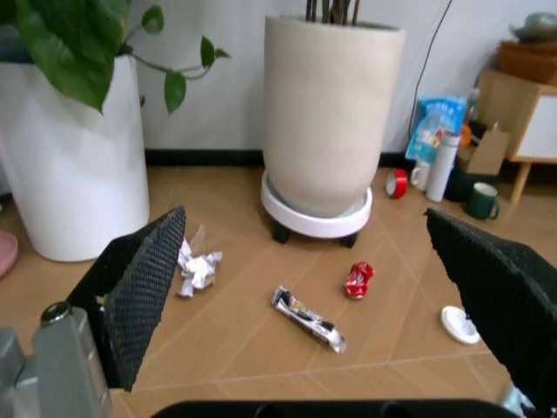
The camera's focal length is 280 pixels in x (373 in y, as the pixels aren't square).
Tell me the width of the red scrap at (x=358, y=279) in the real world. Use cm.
about 5.8 centimeters
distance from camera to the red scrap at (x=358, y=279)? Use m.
about 0.788 meters
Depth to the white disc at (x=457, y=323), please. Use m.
about 0.744 meters
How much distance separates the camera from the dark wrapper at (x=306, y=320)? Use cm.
about 69.1 centimeters
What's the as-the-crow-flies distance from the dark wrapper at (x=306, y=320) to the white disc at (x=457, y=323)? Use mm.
about 411 millimeters
